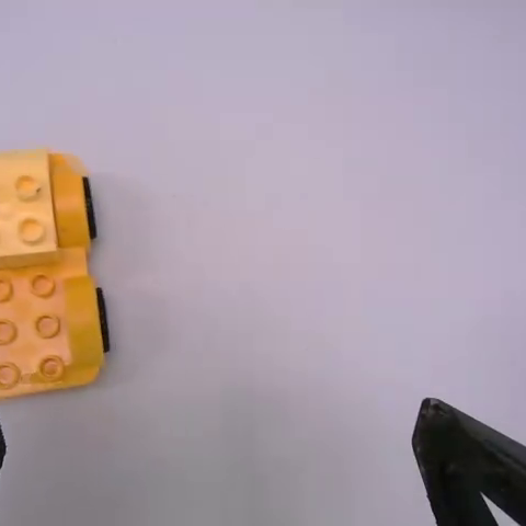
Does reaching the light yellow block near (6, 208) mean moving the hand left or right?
left

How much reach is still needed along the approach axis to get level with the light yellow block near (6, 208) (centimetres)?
7.3

